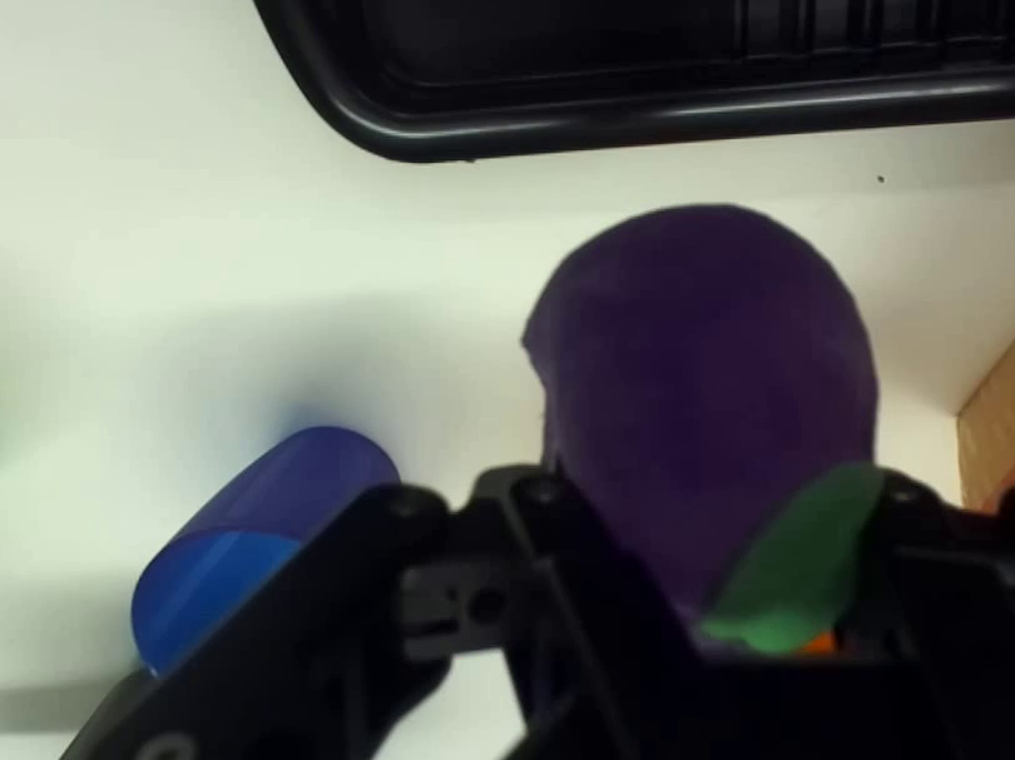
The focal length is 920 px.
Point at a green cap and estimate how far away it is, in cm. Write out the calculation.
Pixel: (783, 600)
Opposite edges: (746, 644), (880, 469)
Size in the image = sqrt((880 - 746)^2 + (644 - 469)^2) = 220 px
Physical size ≈ 3.1 cm
Depth = focal length * physical size / size in the image = 920 * 3.1 / 220 = 13.0 cm
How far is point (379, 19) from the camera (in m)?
0.267
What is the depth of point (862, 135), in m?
0.265
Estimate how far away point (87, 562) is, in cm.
36.5
